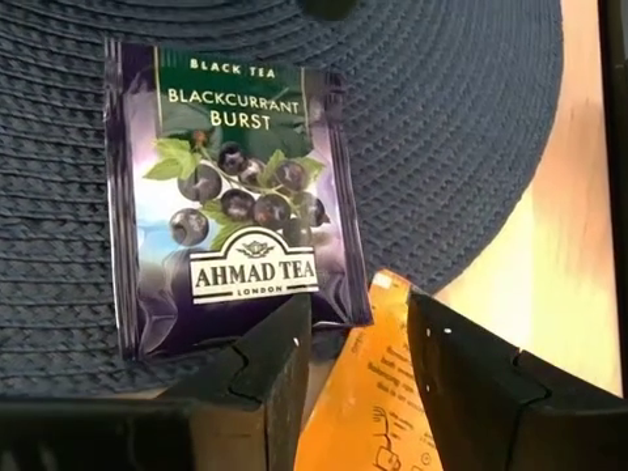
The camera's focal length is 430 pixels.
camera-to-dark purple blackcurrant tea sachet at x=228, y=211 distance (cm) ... 10.9
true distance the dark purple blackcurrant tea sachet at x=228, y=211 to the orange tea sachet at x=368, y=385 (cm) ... 6.0
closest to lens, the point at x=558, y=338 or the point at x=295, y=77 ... point at x=295, y=77
